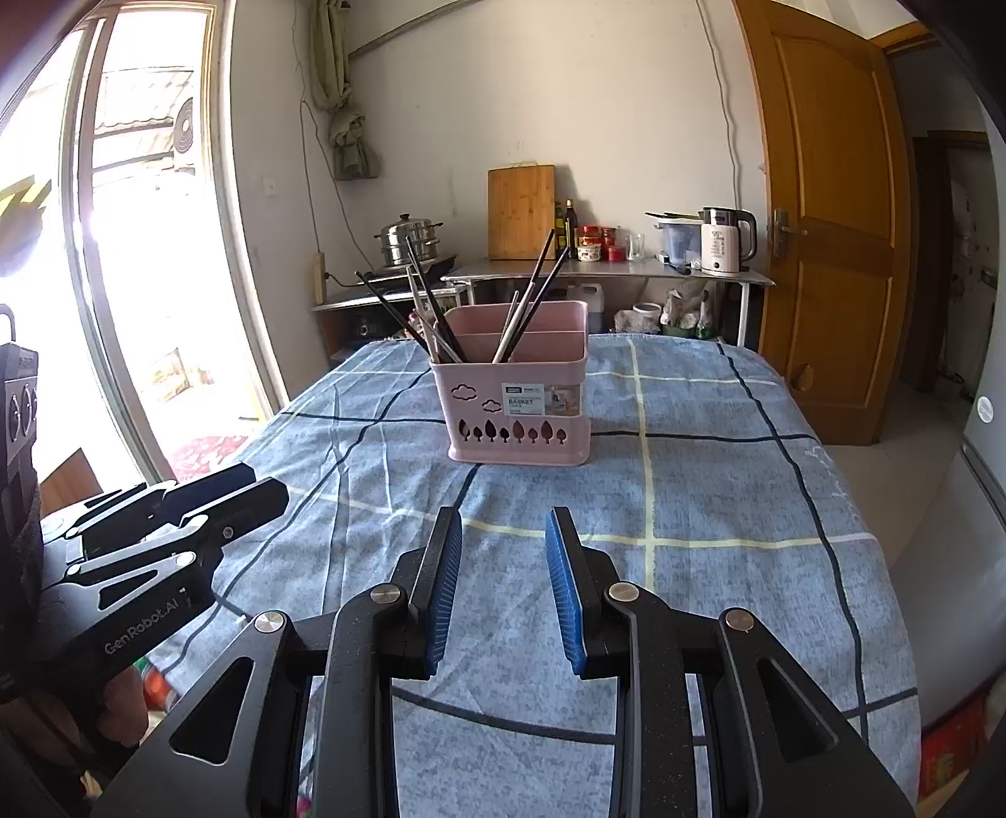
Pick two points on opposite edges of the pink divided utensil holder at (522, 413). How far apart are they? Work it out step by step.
True size ≈ 13.9 cm
Opposite edges: (437, 386), (583, 382)
Apparent size = √((583 − 437)² + (386 − 382)²) = 146 px
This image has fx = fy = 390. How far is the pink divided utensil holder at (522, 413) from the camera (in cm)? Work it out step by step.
Distance from the camera = focal length × true size / apparent size = 390 × 13.9 / 146 = 37.1 cm
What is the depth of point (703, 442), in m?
0.38
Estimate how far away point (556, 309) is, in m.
0.40
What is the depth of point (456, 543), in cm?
11.2
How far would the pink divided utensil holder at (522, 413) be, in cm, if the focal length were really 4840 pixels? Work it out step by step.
Distance from the camera = focal length × true size / apparent size = 4840 × 13.9 / 146 = 460.8 cm
